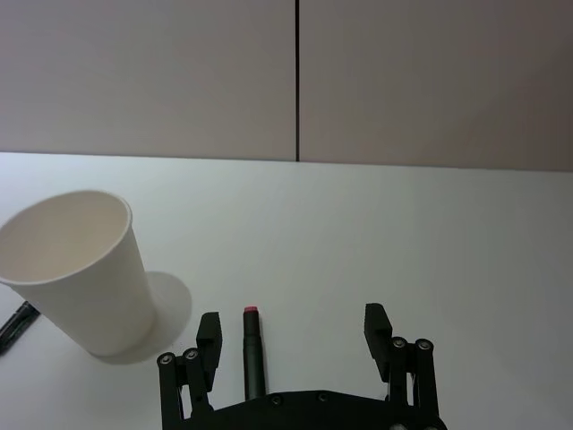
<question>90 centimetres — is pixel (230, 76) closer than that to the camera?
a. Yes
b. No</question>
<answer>a. Yes</answer>
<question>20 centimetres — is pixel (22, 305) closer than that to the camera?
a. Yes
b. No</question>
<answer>b. No</answer>
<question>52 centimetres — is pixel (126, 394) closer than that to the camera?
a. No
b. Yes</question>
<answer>b. Yes</answer>
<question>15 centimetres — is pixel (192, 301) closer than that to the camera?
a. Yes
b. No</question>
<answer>b. No</answer>
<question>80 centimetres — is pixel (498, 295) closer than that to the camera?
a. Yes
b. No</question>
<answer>a. Yes</answer>
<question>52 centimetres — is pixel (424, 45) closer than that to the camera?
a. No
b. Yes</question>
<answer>b. Yes</answer>
